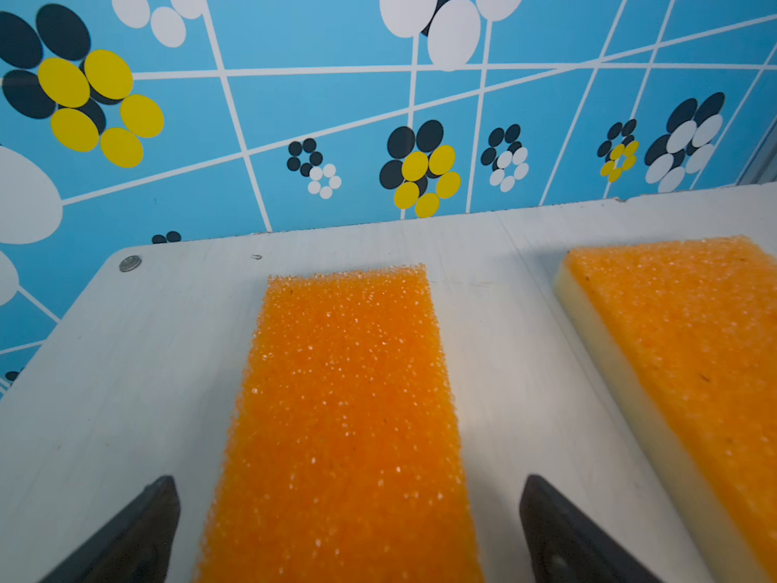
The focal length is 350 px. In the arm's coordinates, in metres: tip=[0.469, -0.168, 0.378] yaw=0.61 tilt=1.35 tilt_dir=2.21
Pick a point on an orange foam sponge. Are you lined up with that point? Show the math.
Orange foam sponge: pixel (703, 328)
Spot straight below the gripper: (343, 495)
Offset right in the image ≈ 0.118 m
Offset up in the image ≈ 0.040 m
Image right, in the arm's axes = (cos(yaw), sin(yaw)) = (cos(0.61), sin(0.61)) = (0.820, 0.573)
Image up, in the arm's axes = (-sin(yaw), cos(yaw)) = (-0.573, 0.820)
Move = offset right × image right + offset up × image up = 0.118 × (0.820, 0.573) + 0.040 × (-0.573, 0.820) = (0.074, 0.100) m
Target = tip + move = (0.469, -0.168) + (0.074, 0.100) = (0.543, -0.068) m
Length of the move = √(0.074² + 0.100²) = 0.124 m
Lined up (within 0.02 m)? 0.124 ≥ 0.02, so no
